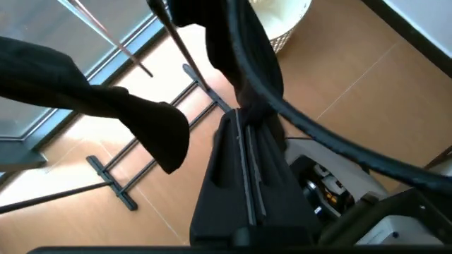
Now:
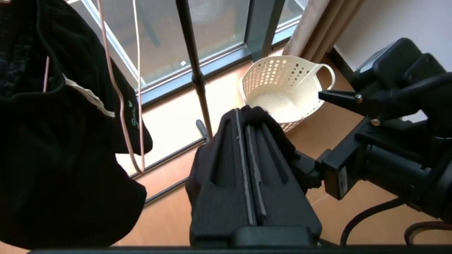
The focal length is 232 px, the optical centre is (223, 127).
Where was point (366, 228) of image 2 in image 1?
[375, 126]
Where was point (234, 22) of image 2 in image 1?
out of view
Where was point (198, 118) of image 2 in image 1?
[184, 62]
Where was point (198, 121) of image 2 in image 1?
[184, 65]
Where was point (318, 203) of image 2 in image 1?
[323, 115]
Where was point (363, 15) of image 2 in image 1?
out of view
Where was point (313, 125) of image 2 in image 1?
[305, 36]
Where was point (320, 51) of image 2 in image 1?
out of view
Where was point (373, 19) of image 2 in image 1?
out of view
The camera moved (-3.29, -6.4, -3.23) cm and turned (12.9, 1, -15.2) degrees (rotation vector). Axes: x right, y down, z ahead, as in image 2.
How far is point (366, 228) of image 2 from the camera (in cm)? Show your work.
In image 1: (375, 126)
Lens distortion: small
With the camera's turn undone = (375, 126) rotated by (-12.9, -1, 15.2) degrees = (364, 220)
Shift in y = 220 - 228 = -8 px, too small to triangulate
Depth by eye: about 119.7 cm
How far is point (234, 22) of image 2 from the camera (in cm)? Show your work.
In image 1: out of view, so can't triangulate
Depth by eye: about 132.7 cm
